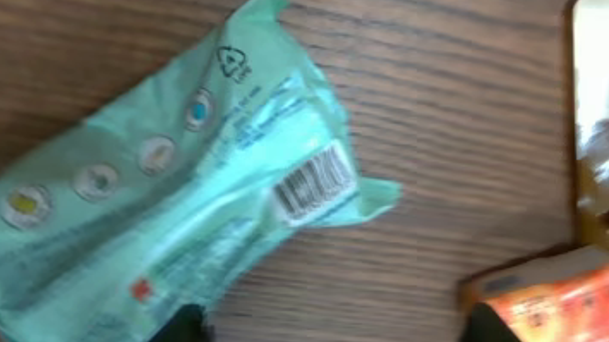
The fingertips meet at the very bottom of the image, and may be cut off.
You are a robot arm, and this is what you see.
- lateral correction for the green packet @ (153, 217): left
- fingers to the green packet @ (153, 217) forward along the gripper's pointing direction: 5 cm
